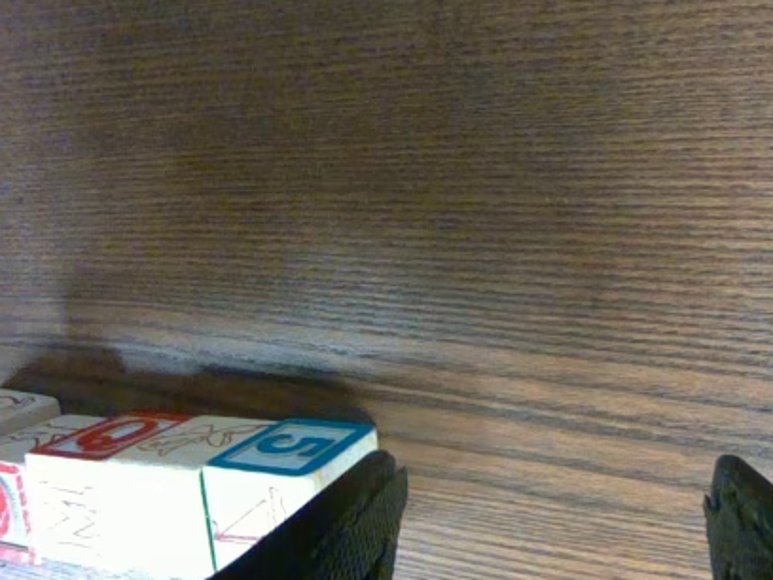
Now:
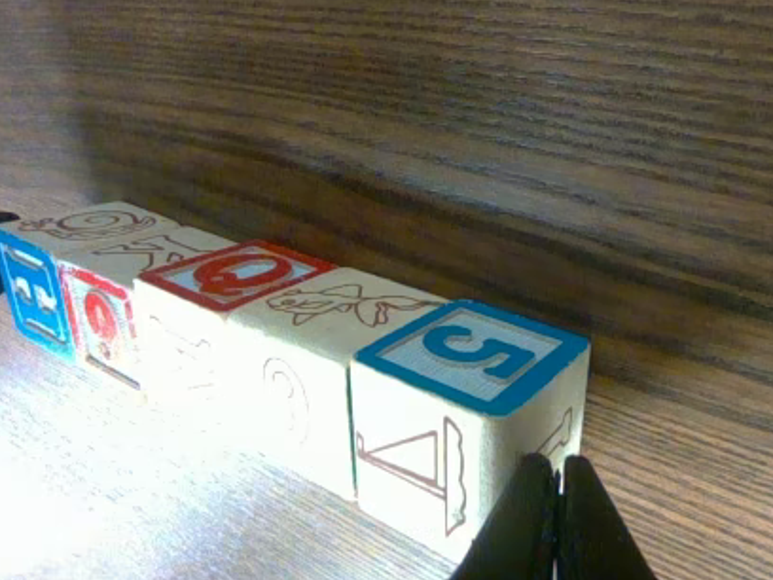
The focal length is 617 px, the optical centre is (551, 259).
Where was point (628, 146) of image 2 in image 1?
[356, 316]
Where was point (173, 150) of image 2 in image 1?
[40, 354]
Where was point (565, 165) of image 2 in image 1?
[323, 332]
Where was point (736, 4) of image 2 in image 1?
[396, 235]
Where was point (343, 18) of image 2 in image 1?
[174, 253]
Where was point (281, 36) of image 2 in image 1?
[129, 267]
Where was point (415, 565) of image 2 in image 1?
out of view
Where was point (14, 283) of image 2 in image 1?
out of view
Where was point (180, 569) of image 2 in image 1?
out of view
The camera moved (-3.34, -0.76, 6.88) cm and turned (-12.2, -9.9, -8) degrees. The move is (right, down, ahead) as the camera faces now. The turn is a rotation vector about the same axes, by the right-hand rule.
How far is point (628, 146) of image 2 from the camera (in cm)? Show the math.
Match in image 1: (356, 316)
Lens distortion: small
Without the rotation = (356, 316) rotated by (12.2, 9.9, 8) degrees = (471, 165)
Shift in x = 471 - 628 = -157 px
Pixels from centre = 471 - 551 = -80 px
Depth = (focal length * move right - pixels from centre * move ahead) / shift = (617 * (-3.34) - (-80) * 6.88) / (-157) = (-2060.78 - (-550.4)) / (-157) = -1510.38 / (-157) = 9.6 cm
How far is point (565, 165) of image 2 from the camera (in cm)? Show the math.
Match in image 1: (323, 332)
Lens distortion: small
Without the rotation = (323, 332) rotated by (12.2, 9.9, 8) degrees = (439, 176)
Shift in x = 439 - 565 = -126 px
Pixels from centre = 439 - 551 = -112 px
Depth = (focal length * move right - pixels from centre * move ahead) / shift = (617 * (-3.34) - (-112) * 6.88) / (-126) = (-2060.78 - (-770.56)) / (-126) = -1290.22 / (-126) = 10.2 cm
